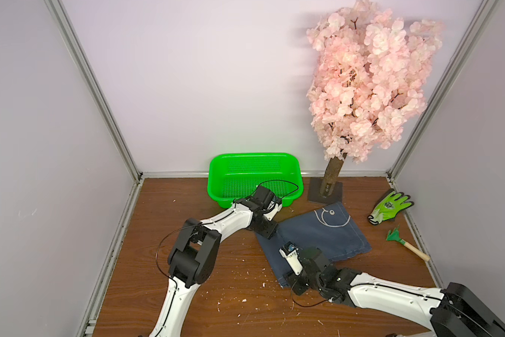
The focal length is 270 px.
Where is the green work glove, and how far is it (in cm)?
(391, 204), 109.7 cm
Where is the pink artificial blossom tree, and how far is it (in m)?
(369, 69), 0.669 m
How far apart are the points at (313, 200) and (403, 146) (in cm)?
43.8
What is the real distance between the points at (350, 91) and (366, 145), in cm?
21.3
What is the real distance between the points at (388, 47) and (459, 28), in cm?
41.1
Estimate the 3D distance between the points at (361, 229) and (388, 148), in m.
0.362
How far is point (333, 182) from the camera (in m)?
1.085
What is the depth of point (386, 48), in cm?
59.8
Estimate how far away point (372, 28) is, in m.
0.597
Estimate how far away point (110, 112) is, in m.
1.007
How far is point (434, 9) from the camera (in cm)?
90.7
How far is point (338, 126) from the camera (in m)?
0.835
